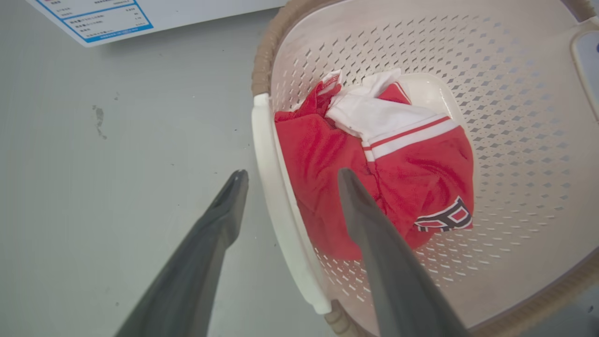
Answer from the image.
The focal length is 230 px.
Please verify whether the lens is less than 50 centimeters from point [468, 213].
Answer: yep
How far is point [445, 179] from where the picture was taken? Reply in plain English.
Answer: In this image, the depth of point [445, 179] is roughly 20.7 centimeters.
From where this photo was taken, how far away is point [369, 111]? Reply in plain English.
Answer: The camera sees point [369, 111] at a depth of 22.1 centimeters.
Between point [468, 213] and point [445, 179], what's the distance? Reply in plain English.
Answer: Straight-line distance, point [468, 213] to point [445, 179]: 3.8 centimeters.
